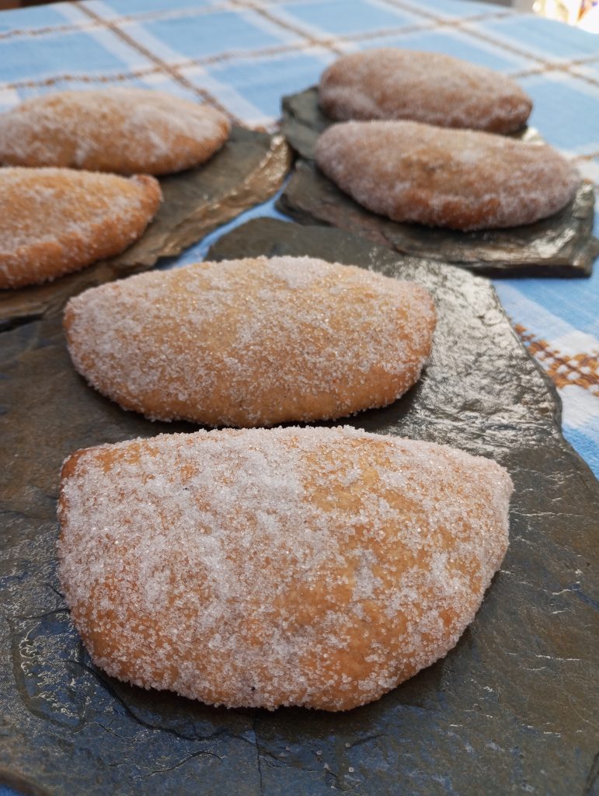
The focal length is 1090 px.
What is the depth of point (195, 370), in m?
0.324
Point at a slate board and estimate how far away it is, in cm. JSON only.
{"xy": [437, 242], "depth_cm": 39.8}
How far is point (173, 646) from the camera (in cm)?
26.9
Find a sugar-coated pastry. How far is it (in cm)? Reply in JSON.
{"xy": [278, 561], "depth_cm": 27.2}
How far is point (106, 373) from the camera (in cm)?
32.9
